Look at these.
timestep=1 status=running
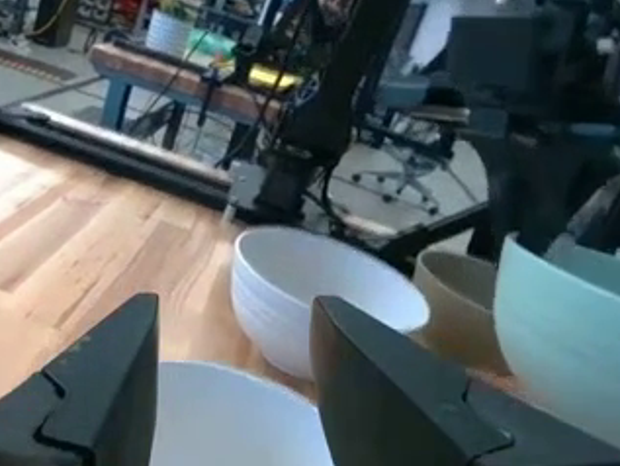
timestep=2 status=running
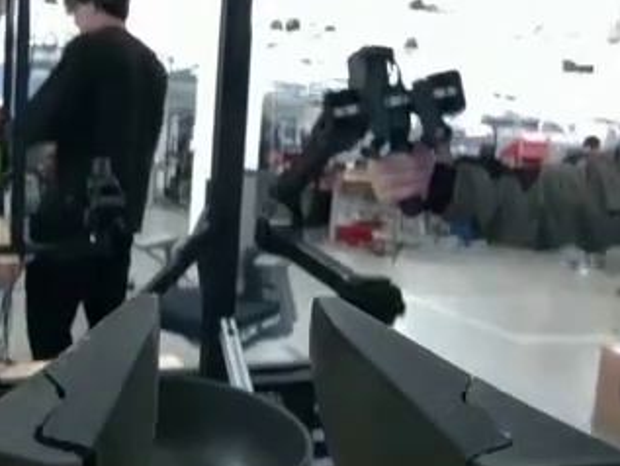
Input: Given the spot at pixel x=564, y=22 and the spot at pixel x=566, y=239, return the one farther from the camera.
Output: That would be the spot at pixel x=564, y=22.
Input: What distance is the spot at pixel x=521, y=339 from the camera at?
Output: That's 4.302 m.
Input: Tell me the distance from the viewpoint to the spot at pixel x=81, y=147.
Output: The camera is 1.834 m from the spot at pixel x=81, y=147.
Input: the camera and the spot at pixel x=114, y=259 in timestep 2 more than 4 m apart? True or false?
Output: False.
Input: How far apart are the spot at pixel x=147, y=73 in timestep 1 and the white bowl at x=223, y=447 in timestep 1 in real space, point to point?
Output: Just about 1.579 m.
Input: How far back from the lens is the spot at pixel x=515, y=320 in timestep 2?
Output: Around 4.746 m.
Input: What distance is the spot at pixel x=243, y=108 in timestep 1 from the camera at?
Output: Its depth is about 1.767 m.
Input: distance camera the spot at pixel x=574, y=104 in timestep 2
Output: That's 5.014 m.
